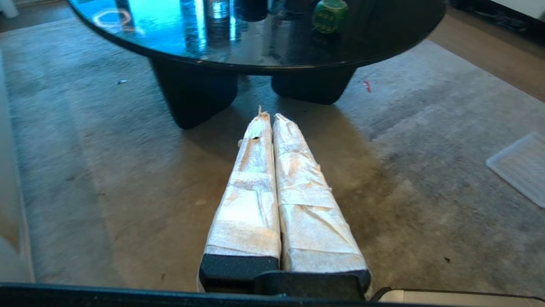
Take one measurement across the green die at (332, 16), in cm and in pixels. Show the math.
Real span ≈ 5.8 cm
Edges: (315, 8), (343, 22)
Span in the image = √((343 − 315)² + (22 − 8)²) = 31 px
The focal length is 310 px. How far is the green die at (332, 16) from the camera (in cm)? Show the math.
Depth = focal length × real span / span in the image = 310 × 5.8 / 31 = 58.0 cm
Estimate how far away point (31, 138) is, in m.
0.976
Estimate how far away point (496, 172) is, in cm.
93.9
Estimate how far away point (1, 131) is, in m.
0.682
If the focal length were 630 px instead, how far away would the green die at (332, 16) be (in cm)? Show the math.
Depth = focal length × real span / span in the image = 630 × 5.8 / 31 = 117.9 cm
